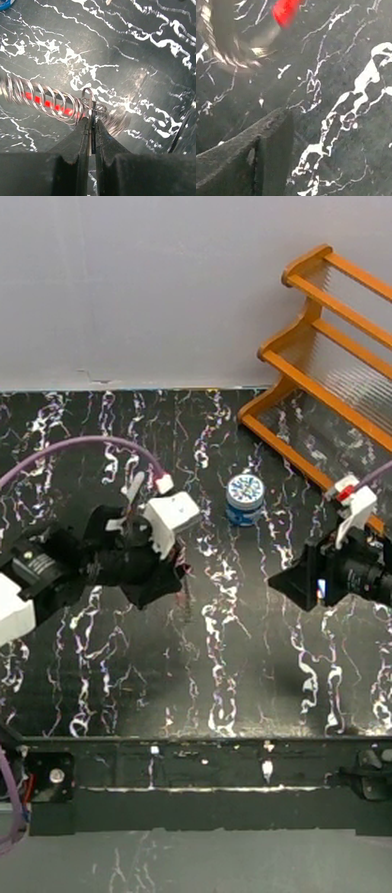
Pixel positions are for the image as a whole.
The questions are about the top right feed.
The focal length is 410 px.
Pixel (271,6) and pixel (380,190): which is further from the camera? Pixel (271,6).
Is pixel (206,52) nearer the camera than pixel (258,142), or is it the reverse? Pixel (258,142).
Please tell me the depth of pixel (365,56) as seen from the camera. 34 centimeters.
Tell me the distance between pixel (271,6) and pixel (365,56). 12 centimeters.
What depth would a depth sensor at the camera report for pixel (307,108)? 36 centimeters.
Give me the range from the camera to pixel (345,192). 33 centimeters.
Measure the straight-line distance from pixel (258,142) to pixel (345,192). 23 centimeters.
